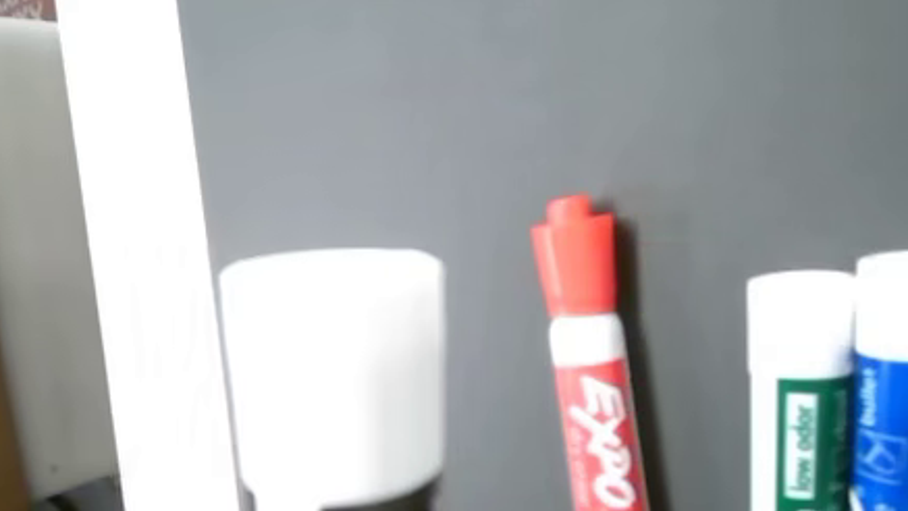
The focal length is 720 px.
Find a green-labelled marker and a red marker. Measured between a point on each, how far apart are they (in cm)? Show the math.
Green-labelled marker: at (798, 314), depth ≈ 14.2 cm
Red marker: at (576, 239), depth ≈ 17.2 cm
Offset across the image ≈ 4.0 cm
Depth offset = 17.2 - 14.2 = 3.0 cm
Straight-line distance = √(offset across the image² + depth offset²) = √(4.0² + 3.0²) = 5.0 cm
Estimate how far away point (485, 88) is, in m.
0.200
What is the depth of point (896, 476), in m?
0.136
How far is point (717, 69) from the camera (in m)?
0.159
